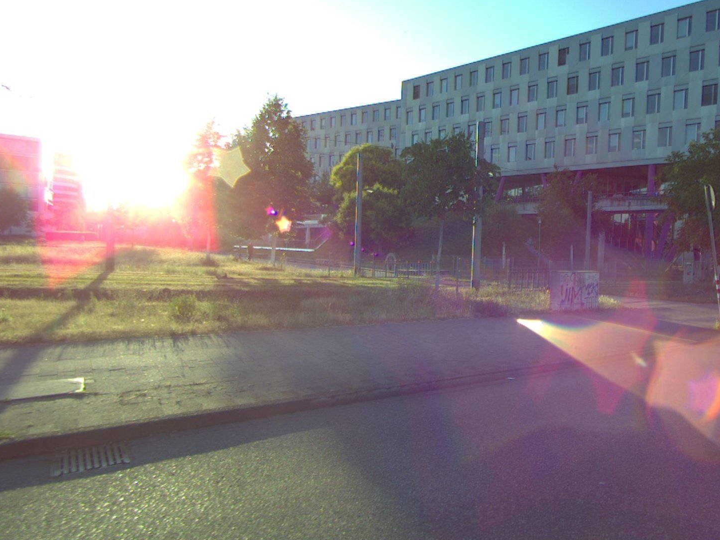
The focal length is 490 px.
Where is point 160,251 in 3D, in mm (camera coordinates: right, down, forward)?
(-13589, -1232, 35234)

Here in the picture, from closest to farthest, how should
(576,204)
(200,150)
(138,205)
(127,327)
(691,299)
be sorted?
1. (127,327)
2. (691,299)
3. (200,150)
4. (576,204)
5. (138,205)

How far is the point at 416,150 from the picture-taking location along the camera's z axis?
1267 cm

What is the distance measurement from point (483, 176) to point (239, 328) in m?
8.48

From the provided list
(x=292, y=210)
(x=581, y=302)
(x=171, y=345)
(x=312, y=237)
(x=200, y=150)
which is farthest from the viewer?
(x=312, y=237)

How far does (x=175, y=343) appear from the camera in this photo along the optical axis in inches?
275

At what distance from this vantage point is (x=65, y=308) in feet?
35.5

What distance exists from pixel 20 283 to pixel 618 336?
50.4 ft

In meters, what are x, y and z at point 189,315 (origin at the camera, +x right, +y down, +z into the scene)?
(-3.22, 0.82, 9.73)

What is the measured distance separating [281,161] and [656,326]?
24.1m

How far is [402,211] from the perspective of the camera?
1695 inches

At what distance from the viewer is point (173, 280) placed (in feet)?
55.0

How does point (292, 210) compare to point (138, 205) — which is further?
point (138, 205)

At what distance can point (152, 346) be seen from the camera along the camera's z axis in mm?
6909

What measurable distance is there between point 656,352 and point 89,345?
336 inches

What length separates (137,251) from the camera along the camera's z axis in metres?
35.9

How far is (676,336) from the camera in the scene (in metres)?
8.92

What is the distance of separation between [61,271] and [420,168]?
13.6m

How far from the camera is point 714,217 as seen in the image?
21592mm

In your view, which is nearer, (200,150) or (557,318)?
(557,318)

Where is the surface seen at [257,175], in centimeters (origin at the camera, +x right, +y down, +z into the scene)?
(-593, -536, 2948)

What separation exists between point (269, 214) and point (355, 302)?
20.5 m

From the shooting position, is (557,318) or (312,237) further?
(312,237)
